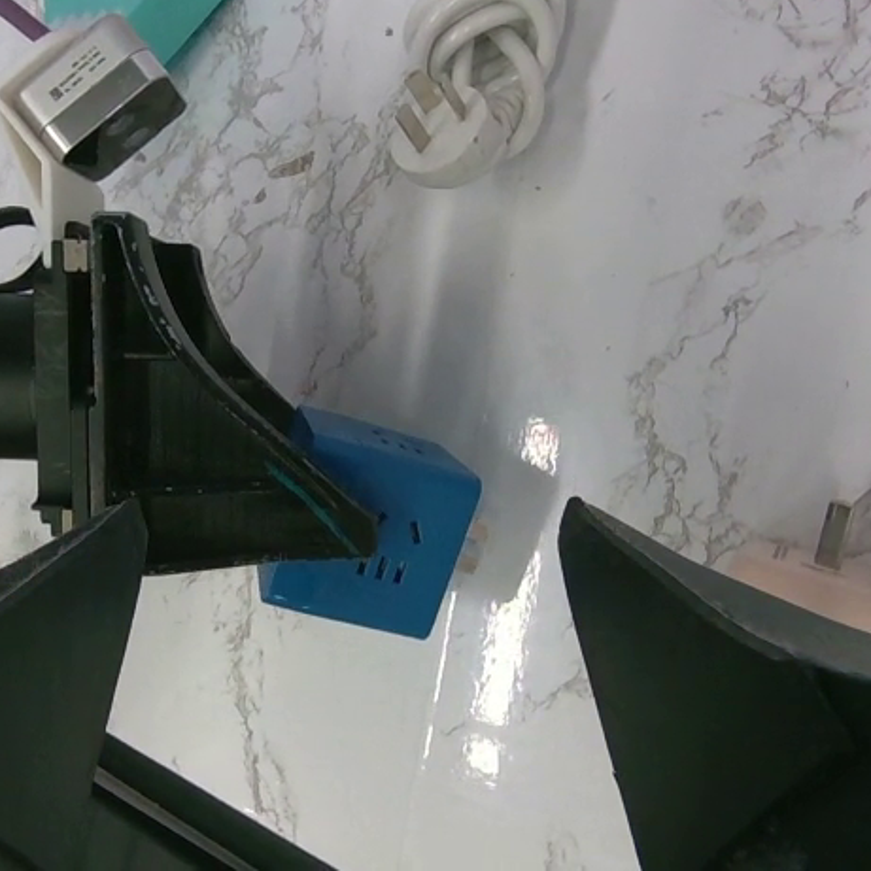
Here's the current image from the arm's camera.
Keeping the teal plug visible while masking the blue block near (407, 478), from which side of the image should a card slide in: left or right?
right
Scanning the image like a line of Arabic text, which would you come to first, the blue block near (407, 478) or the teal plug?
the blue block
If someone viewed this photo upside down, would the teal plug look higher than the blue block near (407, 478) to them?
no
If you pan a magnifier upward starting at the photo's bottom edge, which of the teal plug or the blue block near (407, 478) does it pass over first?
the blue block
